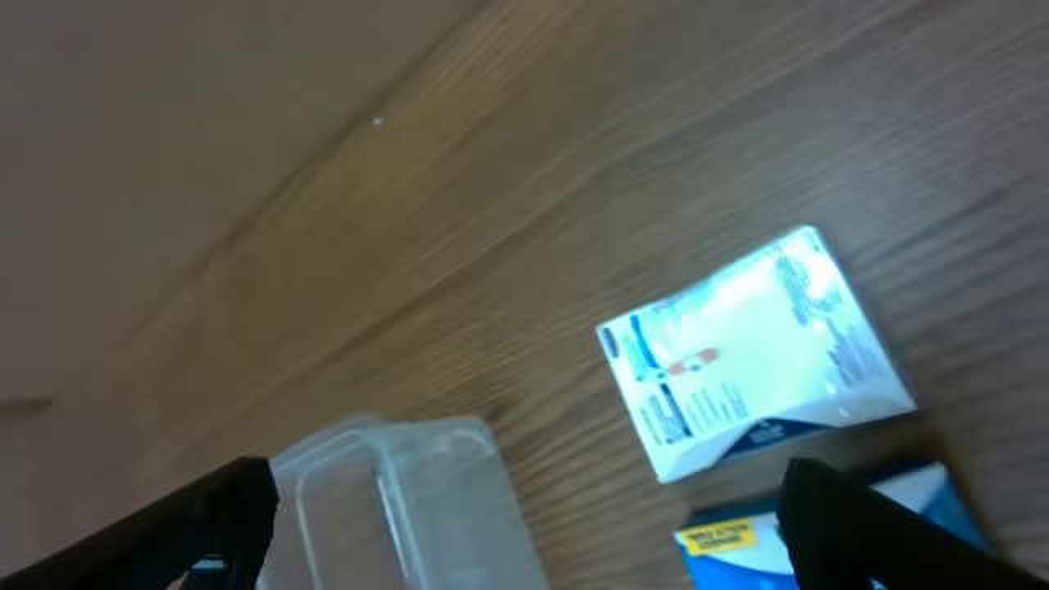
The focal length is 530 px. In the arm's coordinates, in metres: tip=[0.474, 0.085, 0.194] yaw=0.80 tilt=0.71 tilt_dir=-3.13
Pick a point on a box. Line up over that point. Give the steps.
Box: pixel (748, 359)
Spot straight below the gripper: (713, 390)
Gap right in the picture ≈ 0.014 m
Gap up in the picture ≈ 0.014 m
Picture right, in the arm's axes = (cos(yaw), sin(yaw)) = (cos(0.80), sin(0.80)) = (0.697, 0.717)
Picture up, in the arm's axes = (-sin(yaw), cos(yaw)) = (-0.717, 0.697)
Move = gap right · picture right + gap up · picture up = 0.014 · (0.697, 0.717) + 0.014 · (-0.717, 0.697) = (0.000, 0.020) m
Goal = tip + move = (0.474, 0.085) + (0.000, 0.020) = (0.474, 0.105) m
Distance to move = √(0.000² + 0.020²) = 0.02000 m
Lined up before moving (within 0.02 m)? 0.02000 ≥ 0.02, so no
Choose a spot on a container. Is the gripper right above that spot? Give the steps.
Container: pixel (348, 531)
Spot straight below the gripper: (713, 390)
Gap right in the picture ≈ -0.279 m
Gap up in the picture ≈ -0.135 m
Picture right, in the arm's axes = (cos(yaw), sin(yaw)) = (cos(0.80), sin(0.80)) = (0.697, 0.717)
Picture up, in the arm's axes = (-sin(yaw), cos(yaw)) = (-0.717, 0.697)
Move = gap right · picture right + gap up · picture up = -0.279 · (0.697, 0.717) + (-0.135) · (-0.717, 0.697) = (-0.098, -0.294) m
Goal = tip + move = (0.474, 0.085) + (-0.098, -0.294) = (0.376, -0.209) m
Distance to move = √((-0.098)² + (-0.294)²) = 0.310 m
Lined up (within 0.02 m)? 0.310 ≥ 0.02, so no
